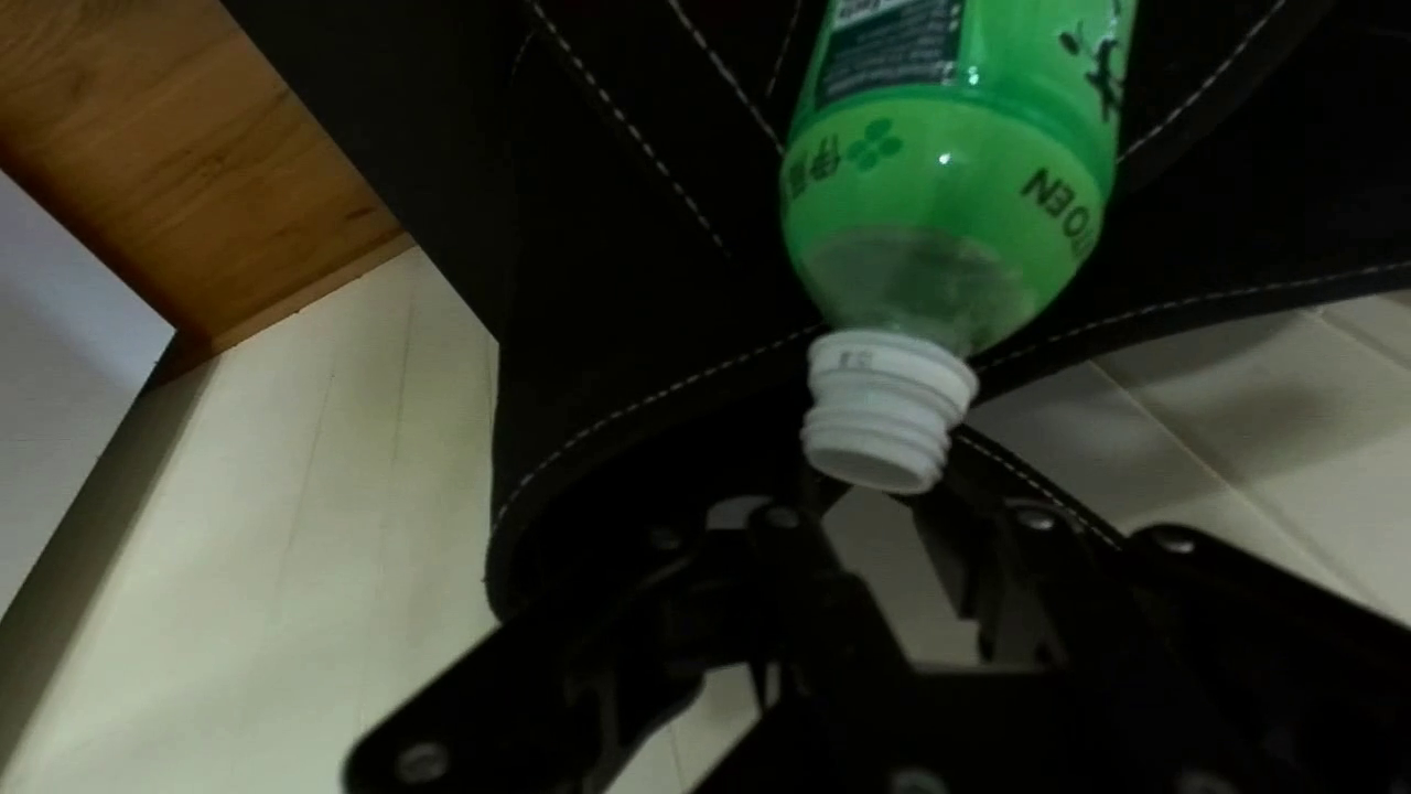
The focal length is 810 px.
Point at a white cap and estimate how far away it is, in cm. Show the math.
Pixel: (882, 412)
Edge pixels: (865, 486), (900, 335)
Apparent size = √((900 - 865)² + (486 - 335)²) = 155 px
Actual size ≈ 2.9 cm
Depth = focal length · actual size / apparent size = 810 · 2.9 / 155 = 15.2 cm
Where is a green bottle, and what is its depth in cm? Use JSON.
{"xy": [955, 199], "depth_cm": 14.4}
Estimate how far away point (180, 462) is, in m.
0.762
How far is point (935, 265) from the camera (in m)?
0.148
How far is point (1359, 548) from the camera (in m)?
0.288
